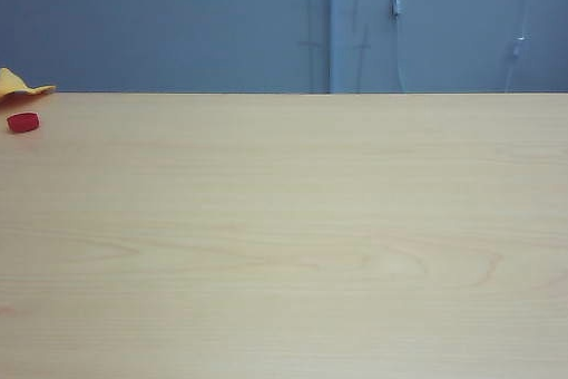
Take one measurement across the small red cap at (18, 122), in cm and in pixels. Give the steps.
Physical span ≈ 3.6 cm
Edge pixels: (7, 122), (39, 122)
Apparent span = 39 − 7 = 32 px
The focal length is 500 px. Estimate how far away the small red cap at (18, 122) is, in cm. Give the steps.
Distance = focal length × physical span / apparent span = 500 × 3.6 / 32 = 56.2 cm
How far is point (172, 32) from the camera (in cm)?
179.1
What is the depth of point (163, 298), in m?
0.34
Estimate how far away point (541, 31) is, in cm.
172.5
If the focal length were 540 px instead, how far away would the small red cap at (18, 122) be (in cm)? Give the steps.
Distance = focal length × physical span / apparent span = 540 × 3.6 / 32 = 60.8 cm
